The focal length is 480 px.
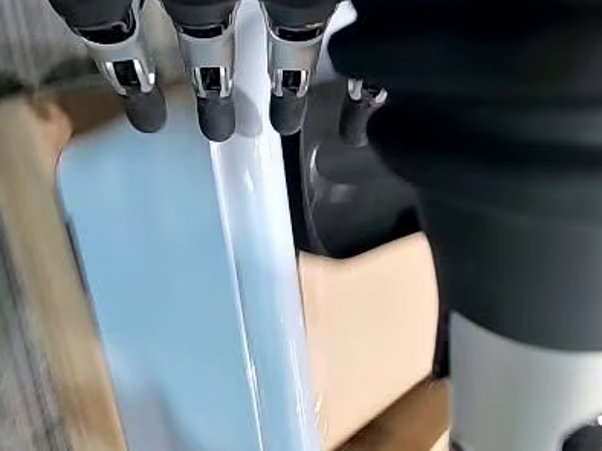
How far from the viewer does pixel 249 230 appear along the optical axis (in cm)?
17.5

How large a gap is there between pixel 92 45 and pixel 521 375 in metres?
0.116

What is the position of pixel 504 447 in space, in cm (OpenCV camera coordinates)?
(3.1, 3.5, 7.8)

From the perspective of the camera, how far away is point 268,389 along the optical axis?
0.633ft

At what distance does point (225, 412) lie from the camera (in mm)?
220

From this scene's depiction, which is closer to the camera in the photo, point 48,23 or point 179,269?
point 179,269

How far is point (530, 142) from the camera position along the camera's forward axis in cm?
5.5

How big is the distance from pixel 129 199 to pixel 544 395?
0.659 ft

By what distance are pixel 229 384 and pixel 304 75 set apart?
0.447 ft

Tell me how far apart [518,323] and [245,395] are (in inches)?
6.20

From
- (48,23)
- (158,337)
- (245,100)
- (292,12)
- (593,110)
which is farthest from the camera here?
(48,23)

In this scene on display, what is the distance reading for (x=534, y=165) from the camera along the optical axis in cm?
5.6

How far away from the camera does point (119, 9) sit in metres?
0.100

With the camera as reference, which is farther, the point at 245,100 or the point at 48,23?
the point at 48,23

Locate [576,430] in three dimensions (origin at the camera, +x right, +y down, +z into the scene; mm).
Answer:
(40, 30, 74)

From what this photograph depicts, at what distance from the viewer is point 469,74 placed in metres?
0.055

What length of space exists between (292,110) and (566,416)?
115 mm

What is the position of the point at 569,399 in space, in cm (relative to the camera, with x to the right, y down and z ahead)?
(3.7, 2.4, 7.1)

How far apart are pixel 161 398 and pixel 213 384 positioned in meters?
0.073

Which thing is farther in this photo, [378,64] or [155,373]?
[155,373]

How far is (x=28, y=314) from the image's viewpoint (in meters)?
0.490

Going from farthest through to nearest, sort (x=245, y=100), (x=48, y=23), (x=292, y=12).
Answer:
(x=48, y=23) → (x=245, y=100) → (x=292, y=12)

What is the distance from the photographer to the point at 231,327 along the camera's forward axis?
0.638 feet
